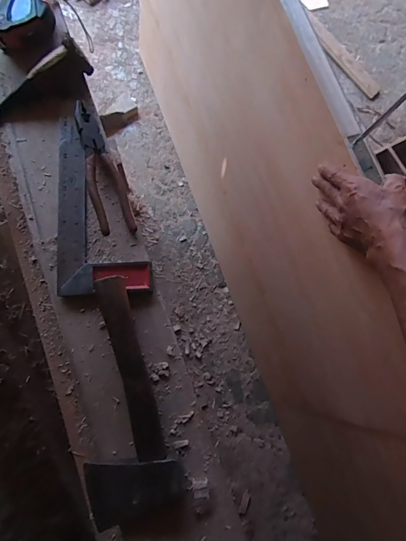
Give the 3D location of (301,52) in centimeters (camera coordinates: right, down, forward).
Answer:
(14.0, -30.9, 52.0)

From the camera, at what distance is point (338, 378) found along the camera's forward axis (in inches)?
26.68

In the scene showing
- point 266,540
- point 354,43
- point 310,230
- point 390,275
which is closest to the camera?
point 390,275

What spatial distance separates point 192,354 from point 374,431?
0.614 meters

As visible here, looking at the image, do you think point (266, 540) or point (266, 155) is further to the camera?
point (266, 540)

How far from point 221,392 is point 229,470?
219mm

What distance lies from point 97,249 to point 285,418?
83.4cm

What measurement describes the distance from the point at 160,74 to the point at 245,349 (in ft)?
2.989

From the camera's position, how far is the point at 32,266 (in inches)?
22.01

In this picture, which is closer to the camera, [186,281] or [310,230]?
[310,230]

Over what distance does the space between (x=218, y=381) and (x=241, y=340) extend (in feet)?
0.478

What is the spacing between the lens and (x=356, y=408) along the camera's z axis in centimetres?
65.7

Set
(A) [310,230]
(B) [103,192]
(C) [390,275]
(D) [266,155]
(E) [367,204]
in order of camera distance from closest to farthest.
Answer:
(C) [390,275] → (E) [367,204] → (B) [103,192] → (A) [310,230] → (D) [266,155]

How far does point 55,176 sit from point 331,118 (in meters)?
0.389

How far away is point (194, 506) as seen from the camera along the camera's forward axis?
442 millimetres

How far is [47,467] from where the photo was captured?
0.783 meters

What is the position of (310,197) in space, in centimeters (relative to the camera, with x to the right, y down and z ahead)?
(17.8, -12.1, 60.5)

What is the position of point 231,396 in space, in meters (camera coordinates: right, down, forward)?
(0.089, 0.388, 1.133)

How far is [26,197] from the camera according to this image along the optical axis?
504 mm

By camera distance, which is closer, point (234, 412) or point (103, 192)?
point (103, 192)

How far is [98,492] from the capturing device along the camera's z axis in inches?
17.01

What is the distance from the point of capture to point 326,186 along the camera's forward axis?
1.742 feet

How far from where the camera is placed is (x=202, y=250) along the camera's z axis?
1218 mm
